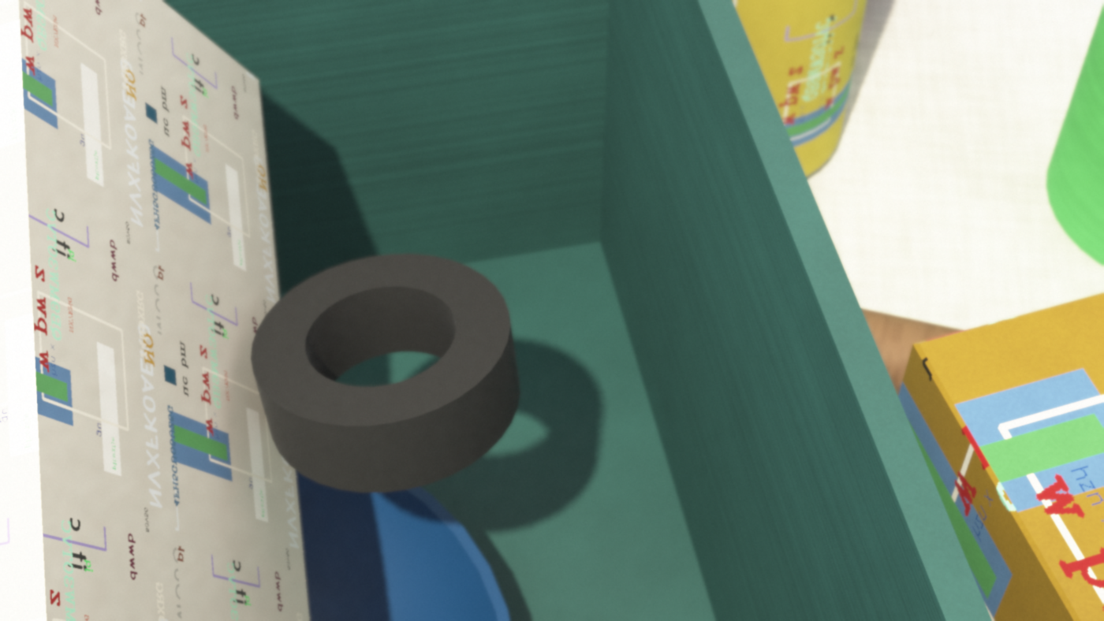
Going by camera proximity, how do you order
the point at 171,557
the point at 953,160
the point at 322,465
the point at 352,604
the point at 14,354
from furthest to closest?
the point at 953,160 > the point at 352,604 > the point at 322,465 > the point at 171,557 > the point at 14,354

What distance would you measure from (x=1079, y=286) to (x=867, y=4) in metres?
0.144

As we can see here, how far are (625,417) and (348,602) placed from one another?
101mm

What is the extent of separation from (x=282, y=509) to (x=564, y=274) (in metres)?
0.191

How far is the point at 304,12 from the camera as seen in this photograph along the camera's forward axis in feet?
1.458

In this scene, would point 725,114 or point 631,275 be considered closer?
point 725,114

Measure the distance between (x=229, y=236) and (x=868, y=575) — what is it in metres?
0.155

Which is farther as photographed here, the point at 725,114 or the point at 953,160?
the point at 953,160

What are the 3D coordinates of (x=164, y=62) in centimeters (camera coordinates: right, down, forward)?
(-8.2, -5.3, 35.7)

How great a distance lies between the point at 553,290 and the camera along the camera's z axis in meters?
0.531

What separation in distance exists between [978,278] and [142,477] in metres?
0.314

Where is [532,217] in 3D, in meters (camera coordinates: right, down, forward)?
(-0.006, -0.029, 0.527)

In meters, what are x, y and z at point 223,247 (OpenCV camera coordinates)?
(-0.071, -0.014, 0.364)

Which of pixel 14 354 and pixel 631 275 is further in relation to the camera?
pixel 631 275

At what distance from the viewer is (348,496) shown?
17.86 inches

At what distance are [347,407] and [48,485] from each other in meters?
0.072

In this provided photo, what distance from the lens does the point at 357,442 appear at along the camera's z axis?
33.6 centimetres

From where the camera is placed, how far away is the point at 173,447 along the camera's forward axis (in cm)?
32.2

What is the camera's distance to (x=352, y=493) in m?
0.453

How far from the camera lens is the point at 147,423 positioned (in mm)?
315

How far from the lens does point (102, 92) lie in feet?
1.076

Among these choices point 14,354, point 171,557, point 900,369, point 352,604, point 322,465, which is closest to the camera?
point 14,354

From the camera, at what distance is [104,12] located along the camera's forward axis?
0.336 metres
